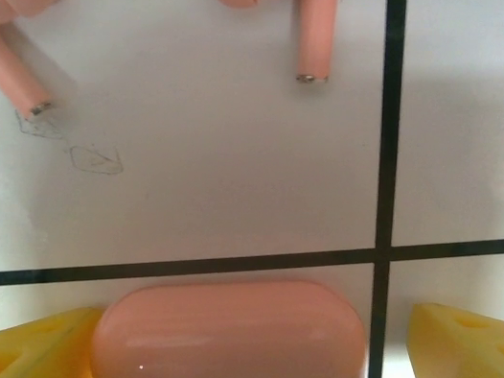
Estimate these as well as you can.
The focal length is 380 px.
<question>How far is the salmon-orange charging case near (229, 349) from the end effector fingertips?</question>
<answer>About 18 mm from the salmon-orange charging case near (229, 349).</answer>
